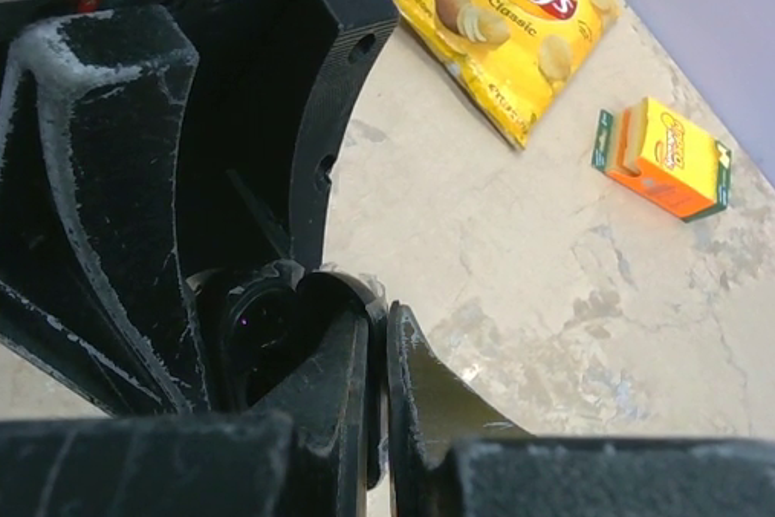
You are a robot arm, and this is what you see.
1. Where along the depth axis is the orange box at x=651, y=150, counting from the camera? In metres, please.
Approximately 0.550 m.
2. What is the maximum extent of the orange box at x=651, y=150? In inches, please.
It's about 5.7 in long.
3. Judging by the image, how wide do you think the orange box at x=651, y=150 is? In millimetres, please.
Just about 81 mm.
